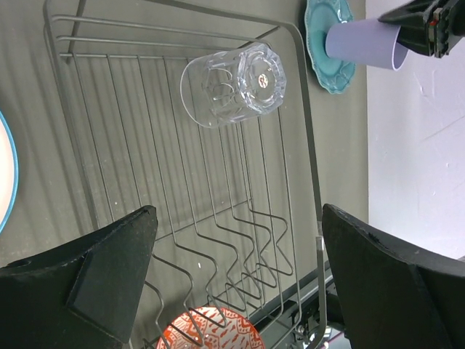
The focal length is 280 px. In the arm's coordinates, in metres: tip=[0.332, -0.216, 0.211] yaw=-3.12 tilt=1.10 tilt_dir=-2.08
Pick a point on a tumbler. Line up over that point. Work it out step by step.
Tumbler: at (232, 83)
Spot straight below the gripper: (106, 194)
Offset right in the image ≈ 0.076 m
Offset up in the image ≈ 0.104 m
Image right, in the arm's axes = (cos(yaw), sin(yaw)) = (cos(-3.12), sin(-3.12)) = (-1.000, -0.022)
Image up, in the arm's axes = (-sin(yaw), cos(yaw)) = (0.022, -1.000)
Move = offset right × image right + offset up × image up = 0.076 × (-1.000, -0.022) + 0.104 × (0.022, -1.000) = (-0.074, -0.106) m
Goal = tip + move = (0.332, -0.216) + (-0.074, -0.106) = (0.258, -0.322) m
Distance to move = √((-0.074)² + (-0.106)²) = 0.129 m
Lined up before moving (within 0.02 m)? 0.129 ≥ 0.02, so no
